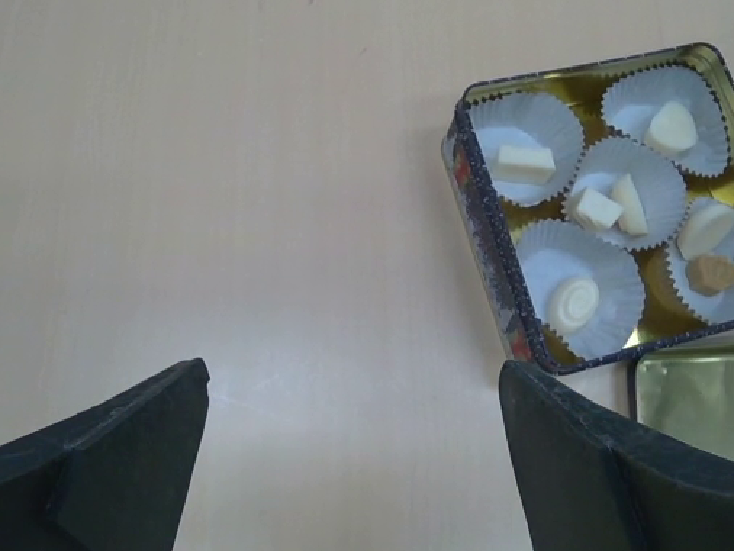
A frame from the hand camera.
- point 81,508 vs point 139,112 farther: Point 139,112
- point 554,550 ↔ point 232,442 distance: 24 cm
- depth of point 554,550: 11 cm
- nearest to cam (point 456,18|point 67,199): Point 67,199
